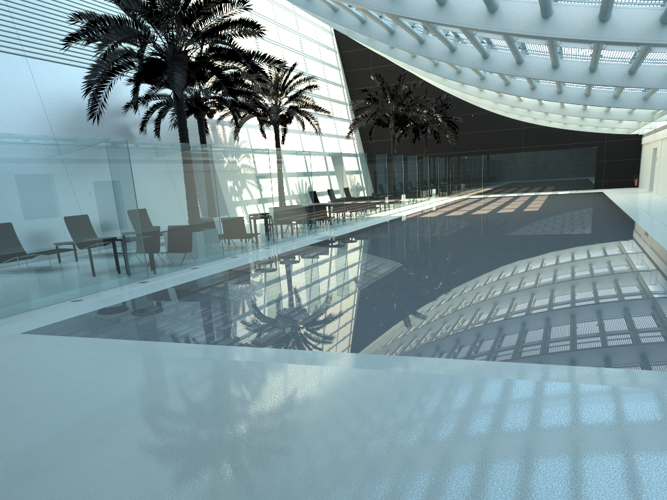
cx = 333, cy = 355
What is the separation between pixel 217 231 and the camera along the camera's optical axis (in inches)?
538

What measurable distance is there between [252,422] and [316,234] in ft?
49.1

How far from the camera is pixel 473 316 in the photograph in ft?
23.4

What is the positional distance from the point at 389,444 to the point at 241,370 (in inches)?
84.4

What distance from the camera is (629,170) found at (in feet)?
120

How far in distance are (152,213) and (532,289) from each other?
7.55 m

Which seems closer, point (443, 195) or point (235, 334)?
point (235, 334)

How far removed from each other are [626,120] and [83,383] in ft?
90.1

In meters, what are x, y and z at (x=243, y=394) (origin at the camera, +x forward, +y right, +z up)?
(4.82, -0.77, -0.33)

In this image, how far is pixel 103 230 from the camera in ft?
33.9

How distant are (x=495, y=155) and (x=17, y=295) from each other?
35.6 meters

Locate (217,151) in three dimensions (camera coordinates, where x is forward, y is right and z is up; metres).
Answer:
(13.48, -2.76, 4.85)

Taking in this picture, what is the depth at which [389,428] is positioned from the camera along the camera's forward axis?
3999mm

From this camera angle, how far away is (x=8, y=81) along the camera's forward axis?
16.0 m

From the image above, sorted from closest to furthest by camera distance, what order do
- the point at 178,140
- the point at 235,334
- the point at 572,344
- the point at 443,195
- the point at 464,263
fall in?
1. the point at 572,344
2. the point at 235,334
3. the point at 464,263
4. the point at 178,140
5. the point at 443,195

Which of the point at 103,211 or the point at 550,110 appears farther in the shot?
the point at 550,110

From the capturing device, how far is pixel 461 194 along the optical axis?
130 feet

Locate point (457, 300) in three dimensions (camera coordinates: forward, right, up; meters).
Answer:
(8.05, 1.76, 0.78)

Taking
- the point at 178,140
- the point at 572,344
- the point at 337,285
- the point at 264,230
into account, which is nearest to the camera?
the point at 572,344

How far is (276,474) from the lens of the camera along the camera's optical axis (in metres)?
3.46

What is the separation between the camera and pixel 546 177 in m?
37.5

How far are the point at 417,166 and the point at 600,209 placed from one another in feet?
38.2

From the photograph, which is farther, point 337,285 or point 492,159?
point 492,159
